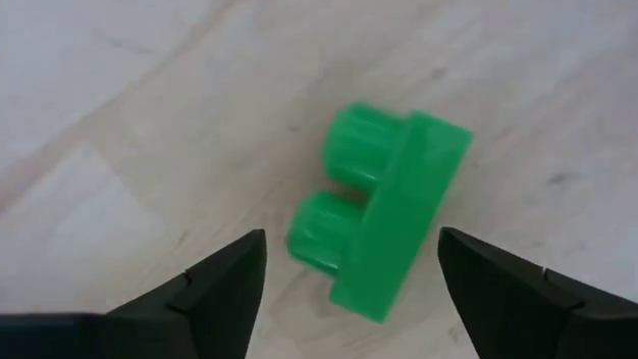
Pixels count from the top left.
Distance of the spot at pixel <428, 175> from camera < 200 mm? yep
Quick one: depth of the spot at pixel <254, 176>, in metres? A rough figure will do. The camera is 0.13 m from the spot at pixel <254, 176>.
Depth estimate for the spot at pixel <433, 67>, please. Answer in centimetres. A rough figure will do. It's roughly 12 cm from the lens.
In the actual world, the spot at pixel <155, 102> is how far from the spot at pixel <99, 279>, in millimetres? Looks like 82 mm.
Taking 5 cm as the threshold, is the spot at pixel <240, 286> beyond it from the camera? yep
